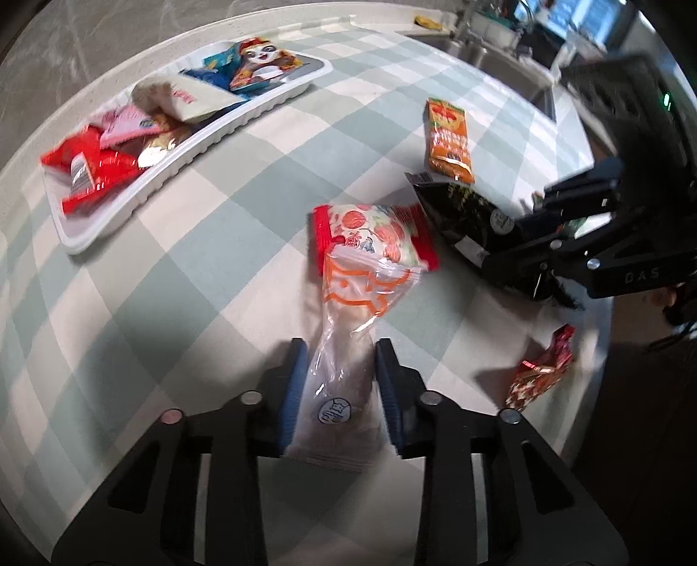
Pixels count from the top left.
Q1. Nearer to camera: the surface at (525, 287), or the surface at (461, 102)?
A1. surface at (525, 287)

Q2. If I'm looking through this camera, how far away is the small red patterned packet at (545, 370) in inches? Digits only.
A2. 4.4

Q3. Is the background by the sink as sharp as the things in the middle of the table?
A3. No, the area around the sink looks blurrier than the middle of the table.

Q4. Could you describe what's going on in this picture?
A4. Several colourful snack packets lie on a table with a checked cloth, and more are piled in a white tray. A black gripper is around a clear packet with orange markings, while another gripper reaches in from the right at a black wrapper. A sink is visible in the background.

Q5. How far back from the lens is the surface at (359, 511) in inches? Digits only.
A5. 3.9

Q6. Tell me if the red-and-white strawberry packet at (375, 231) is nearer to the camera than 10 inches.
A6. Yes

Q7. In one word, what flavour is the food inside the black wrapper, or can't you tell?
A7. Unknown

